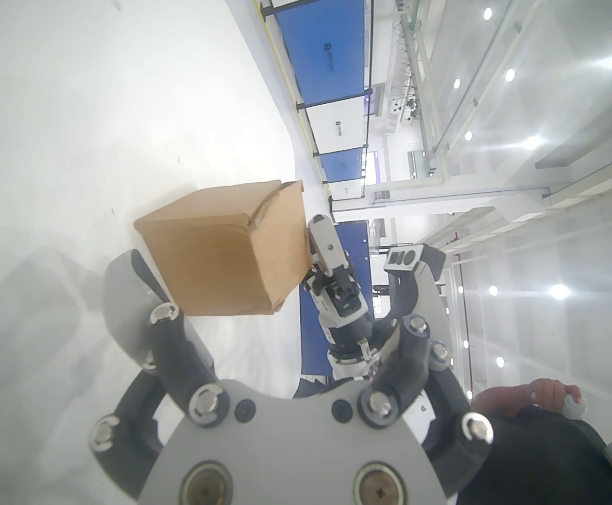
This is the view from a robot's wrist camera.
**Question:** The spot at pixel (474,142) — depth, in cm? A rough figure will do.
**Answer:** Somewhere near 517 centimetres.

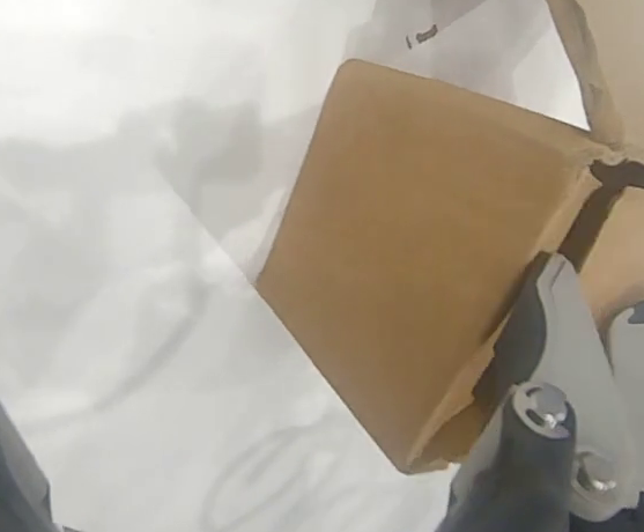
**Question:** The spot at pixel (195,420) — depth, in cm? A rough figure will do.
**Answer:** Somewhere near 21 centimetres.

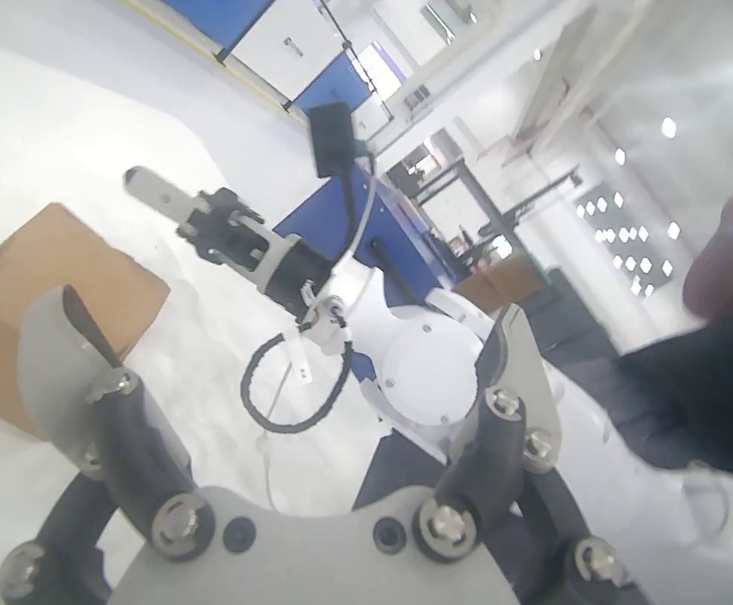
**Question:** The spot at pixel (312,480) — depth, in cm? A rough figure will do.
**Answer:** Somewhere near 35 centimetres.

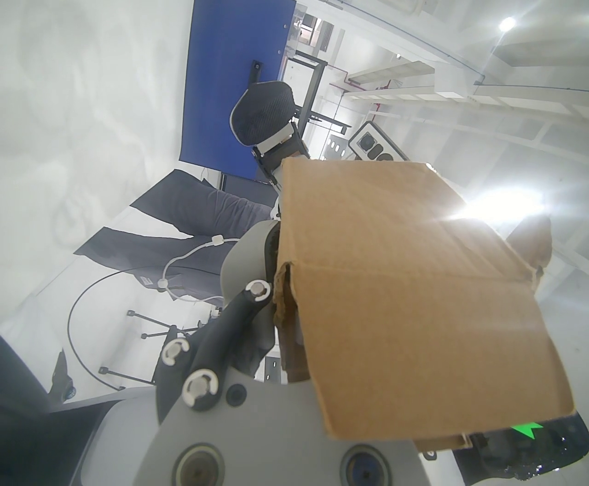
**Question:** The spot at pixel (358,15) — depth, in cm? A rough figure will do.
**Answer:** Somewhere near 410 centimetres.

